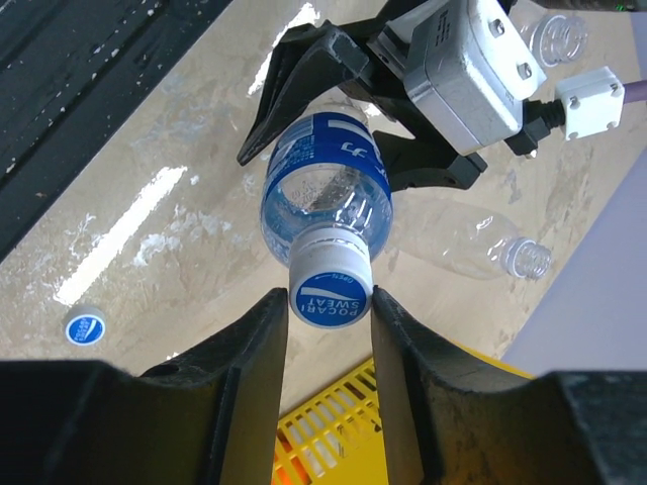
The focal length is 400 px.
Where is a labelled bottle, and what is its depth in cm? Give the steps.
Pixel: (466, 239)
Endpoints: (461, 274), (477, 207)
Span in pixels = √((477 − 461)² + (274 − 207)²) = 69 px
True span ≈ 6.1 cm
Depth = focal length × true span ÷ span in pixels = 400 × 6.1 ÷ 69 = 35.4 cm
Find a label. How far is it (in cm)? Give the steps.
Pixel: (331, 298)
Endpoints: (296, 299), (367, 299)
Span in pixels = 367 − 296 = 71 px
True span ≈ 2.4 cm
Depth = focal length × true span ÷ span in pixels = 400 × 2.4 ÷ 71 = 13.5 cm
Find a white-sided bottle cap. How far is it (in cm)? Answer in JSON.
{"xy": [331, 275], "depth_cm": 13.4}
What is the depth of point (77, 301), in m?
0.337
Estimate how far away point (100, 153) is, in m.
0.315
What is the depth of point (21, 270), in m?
0.310
